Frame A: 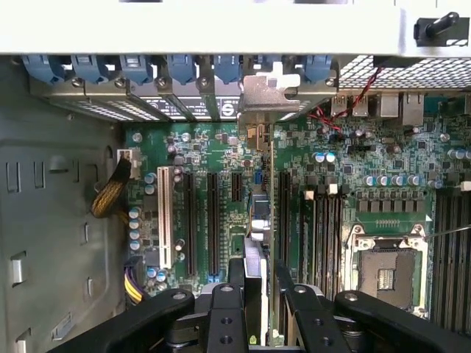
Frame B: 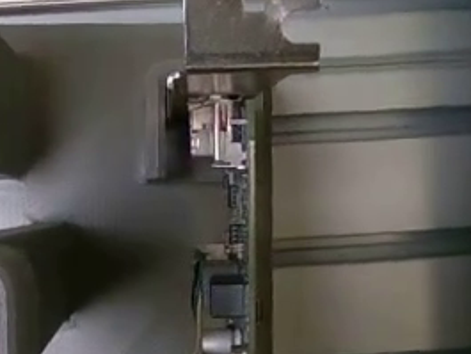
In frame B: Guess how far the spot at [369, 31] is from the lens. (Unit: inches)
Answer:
9.2
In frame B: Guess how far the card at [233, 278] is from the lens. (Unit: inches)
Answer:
5.9
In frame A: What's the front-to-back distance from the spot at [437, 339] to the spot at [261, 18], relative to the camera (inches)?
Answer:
0.8
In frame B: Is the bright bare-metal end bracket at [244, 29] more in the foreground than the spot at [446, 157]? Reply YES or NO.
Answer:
YES
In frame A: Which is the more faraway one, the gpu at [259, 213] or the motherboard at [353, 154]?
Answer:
motherboard
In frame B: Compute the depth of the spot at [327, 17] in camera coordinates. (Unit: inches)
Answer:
9.2
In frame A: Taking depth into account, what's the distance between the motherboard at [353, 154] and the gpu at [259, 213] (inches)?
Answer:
5.7
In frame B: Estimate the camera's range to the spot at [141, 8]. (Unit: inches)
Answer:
8.9
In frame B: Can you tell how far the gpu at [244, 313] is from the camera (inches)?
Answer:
5.7
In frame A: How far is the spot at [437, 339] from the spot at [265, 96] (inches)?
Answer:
4.0
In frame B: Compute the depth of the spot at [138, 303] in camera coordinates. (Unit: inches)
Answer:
8.4
